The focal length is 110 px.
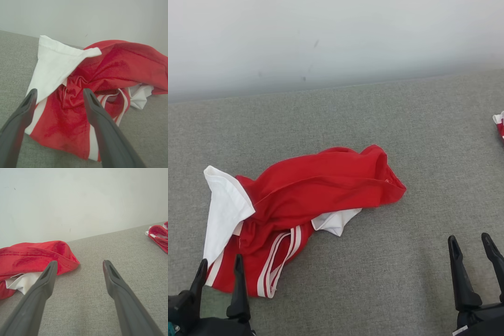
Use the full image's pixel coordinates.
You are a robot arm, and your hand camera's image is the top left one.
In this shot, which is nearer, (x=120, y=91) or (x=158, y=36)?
(x=120, y=91)

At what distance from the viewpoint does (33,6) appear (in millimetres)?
412

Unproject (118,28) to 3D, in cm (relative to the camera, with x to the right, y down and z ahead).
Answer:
(15.5, -25.3, 57.0)

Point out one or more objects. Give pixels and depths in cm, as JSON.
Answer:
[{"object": "jersey", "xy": [119, 65], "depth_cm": 18.2}]

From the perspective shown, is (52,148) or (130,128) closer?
(52,148)

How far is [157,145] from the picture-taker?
0.191 m

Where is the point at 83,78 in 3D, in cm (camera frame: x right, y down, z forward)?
(-0.2, -0.7, 17.2)

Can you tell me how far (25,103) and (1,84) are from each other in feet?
0.323

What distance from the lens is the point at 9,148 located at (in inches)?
2.02

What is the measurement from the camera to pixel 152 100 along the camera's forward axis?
281 millimetres

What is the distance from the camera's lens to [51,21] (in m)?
0.463

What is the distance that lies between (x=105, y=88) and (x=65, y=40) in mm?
431

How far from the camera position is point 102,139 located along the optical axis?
2.77 inches

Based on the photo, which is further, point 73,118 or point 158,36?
point 158,36

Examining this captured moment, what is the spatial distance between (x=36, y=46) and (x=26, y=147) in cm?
23.7

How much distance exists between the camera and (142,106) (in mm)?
221

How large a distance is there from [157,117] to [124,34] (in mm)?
466

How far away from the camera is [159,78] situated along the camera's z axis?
21.7 cm
